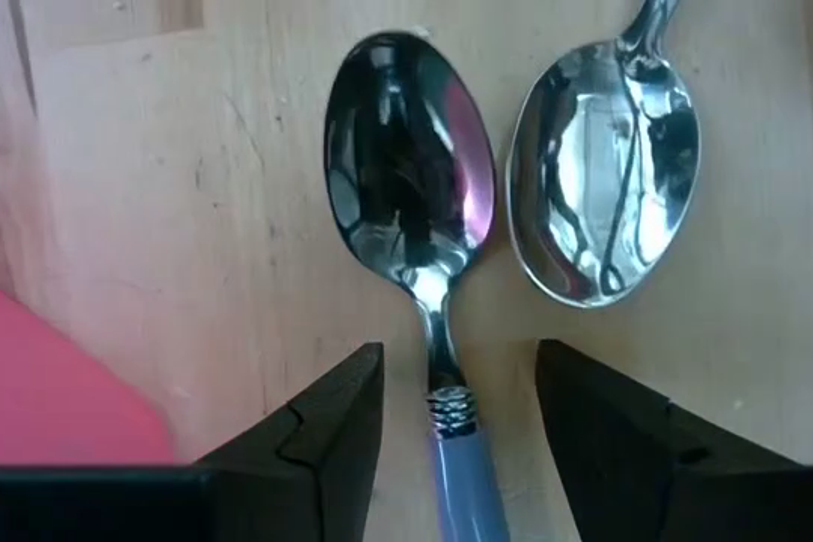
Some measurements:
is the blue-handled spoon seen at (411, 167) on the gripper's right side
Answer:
no
